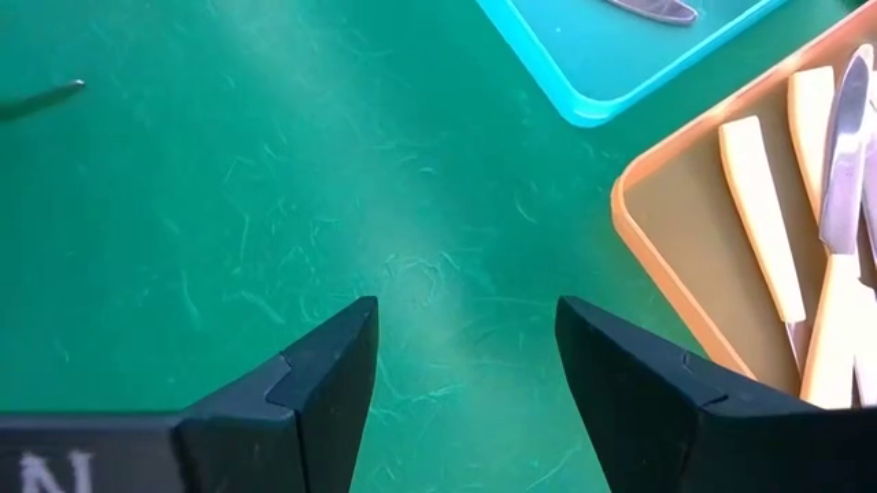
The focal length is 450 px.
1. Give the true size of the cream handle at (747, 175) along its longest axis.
around 11.1cm
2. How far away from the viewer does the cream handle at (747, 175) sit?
Depth: 24.1cm.
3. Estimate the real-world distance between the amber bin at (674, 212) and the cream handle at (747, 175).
I'd say 4.0cm.
